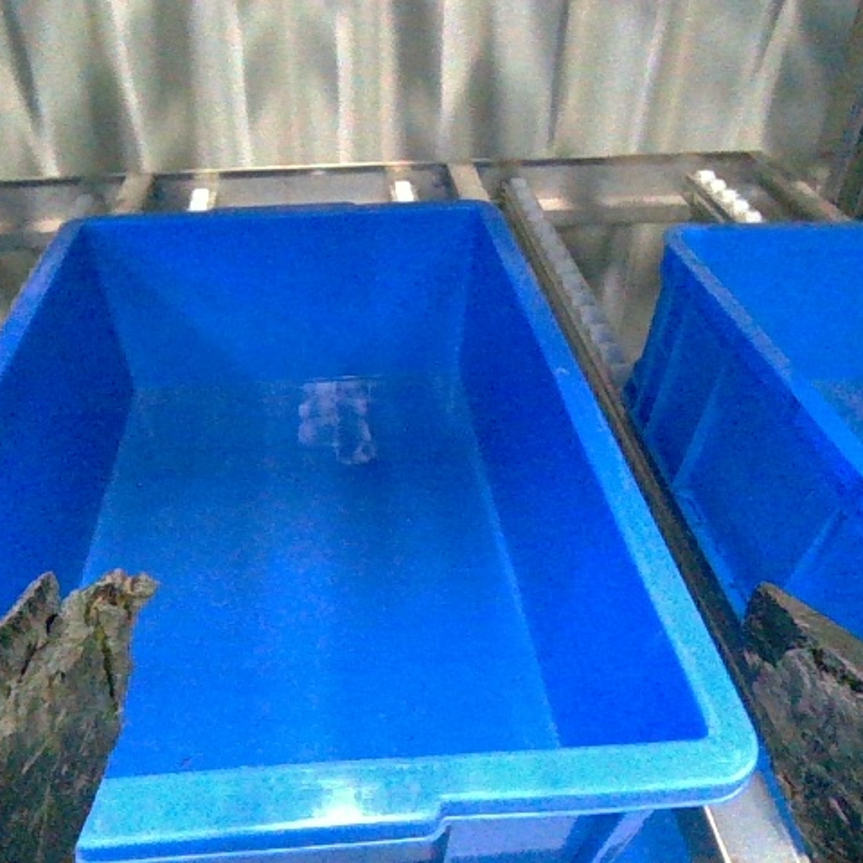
**My fingers vs the box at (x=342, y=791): how far apart, left to right? In inches, please.**
Left: 0.8 inches.

**State the up/down offset of the box from the gripper's pointing line in the gripper's frame.
1. down: 5.8 inches
2. up: 5.8 inches**
1

**Guess how far the box is from the lens.
1. 9.2 inches
2. 96.9 inches
3. 20.2 inches
4. 44.2 inches**
1

